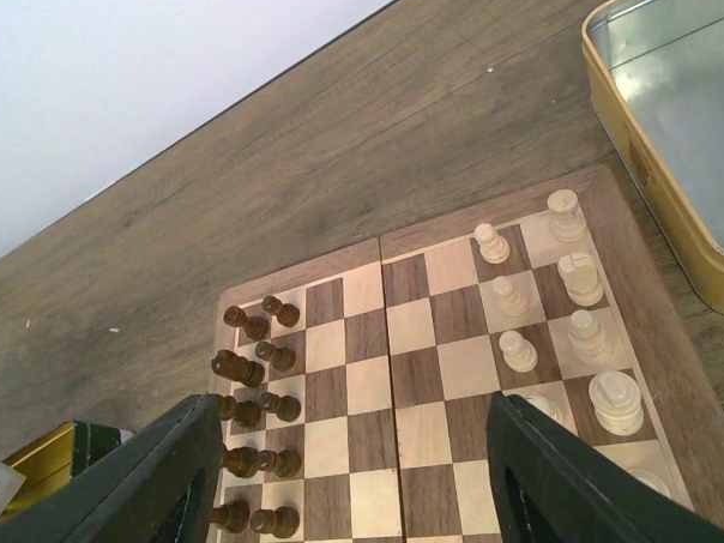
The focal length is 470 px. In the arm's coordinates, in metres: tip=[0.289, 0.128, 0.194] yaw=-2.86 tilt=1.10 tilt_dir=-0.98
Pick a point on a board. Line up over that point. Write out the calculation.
Board: pixel (393, 378)
Spot straight below the gripper: (540, 501)
Gap right in the picture ~ -0.062 m
Gap up in the picture ~ 0.064 m
Picture right, in the arm's axes = (cos(yaw), sin(yaw)) = (cos(-2.86), sin(-2.86)) = (-0.961, -0.278)
Picture up, in the arm's axes = (-sin(yaw), cos(yaw)) = (0.278, -0.961)
Move = gap right * picture right + gap up * picture up = -0.062 * (-0.961, -0.278) + 0.064 * (0.278, -0.961) = (0.077, -0.044) m
New position = tip + move = (0.289, 0.128) + (0.077, -0.044) = (0.366, 0.084) m
Distance to move = sqrt(0.077**2 + (-0.044)**2) = 0.089 m
Already lined up (within 0.02 m)? 0.089 >= 0.02, so no
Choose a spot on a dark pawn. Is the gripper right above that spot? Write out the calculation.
Dark pawn: pixel (282, 522)
Spot straight below the gripper: (540, 501)
Gap right in the picture ~ -0.126 m
Gap up in the picture ~ -0.008 m
Picture right, in the arm's axes = (cos(yaw), sin(yaw)) = (cos(-2.86), sin(-2.86)) = (-0.961, -0.278)
Picture up, in the arm's axes = (-sin(yaw), cos(yaw)) = (0.278, -0.961)
Move = gap right * picture right + gap up * picture up = -0.126 * (-0.961, -0.278) + (-0.008) * (0.278, -0.961) = (0.119, 0.043) m
New position = tip + move = (0.289, 0.128) + (0.119, 0.043) = (0.408, 0.171) m
Distance to move = sqrt(0.119**2 + 0.043**2) = 0.127 m
Lined up (within 0.02 m)? 0.127 >= 0.02, so no
